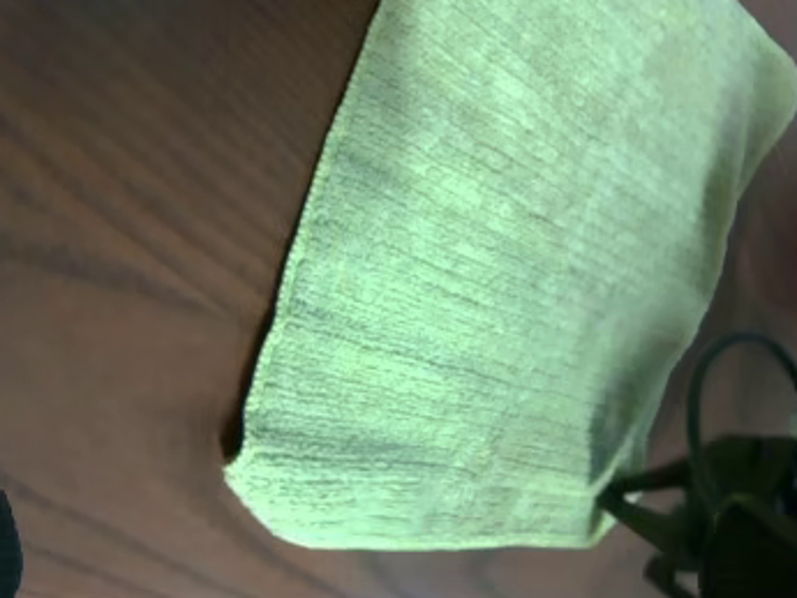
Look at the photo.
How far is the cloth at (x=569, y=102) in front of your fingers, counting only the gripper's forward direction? It's 24.9 cm.
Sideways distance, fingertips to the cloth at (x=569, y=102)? It's 9.3 cm right.
